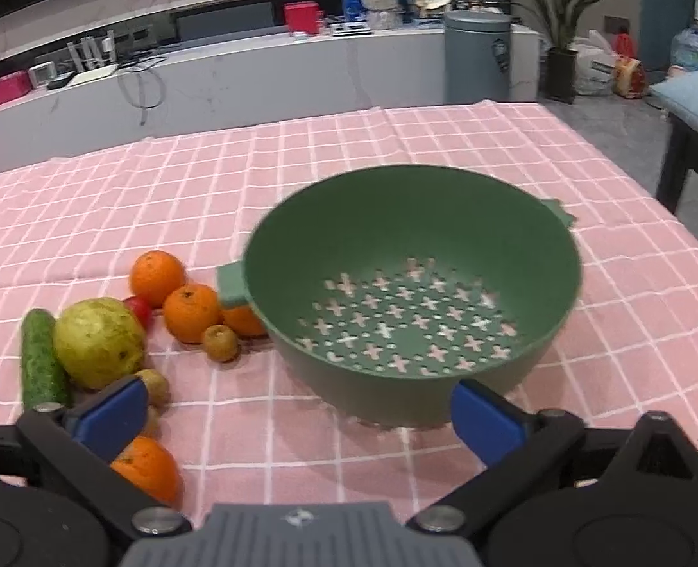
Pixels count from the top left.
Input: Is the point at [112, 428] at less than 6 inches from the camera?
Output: Yes.
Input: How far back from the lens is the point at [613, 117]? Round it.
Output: 67 inches.
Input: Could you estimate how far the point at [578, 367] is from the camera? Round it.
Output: 11 inches.
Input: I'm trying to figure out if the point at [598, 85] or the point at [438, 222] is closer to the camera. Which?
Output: The point at [438, 222].
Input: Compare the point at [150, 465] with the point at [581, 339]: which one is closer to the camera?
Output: The point at [150, 465].
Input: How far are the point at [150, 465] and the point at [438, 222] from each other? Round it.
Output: 10 inches.
